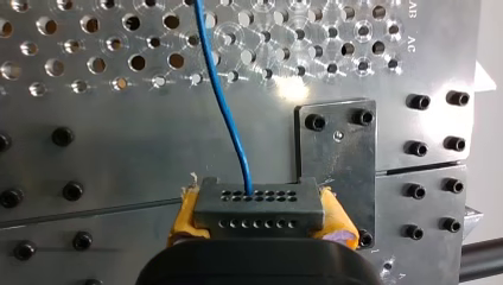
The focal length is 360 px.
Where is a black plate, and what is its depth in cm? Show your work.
Location: (337, 160)
Edge pixels: (295, 167), (374, 167)
Size in pixels = 374 - 295 = 79 px
Physical size: about 5.1 cm
Depth = focal length * physical size / size in pixels = 360 * 5.1 / 79 = 23.2 cm
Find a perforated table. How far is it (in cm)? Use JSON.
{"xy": [89, 135], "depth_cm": 19.1}
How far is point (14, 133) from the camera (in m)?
0.183
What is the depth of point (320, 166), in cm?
22.0
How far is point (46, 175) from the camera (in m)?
0.191
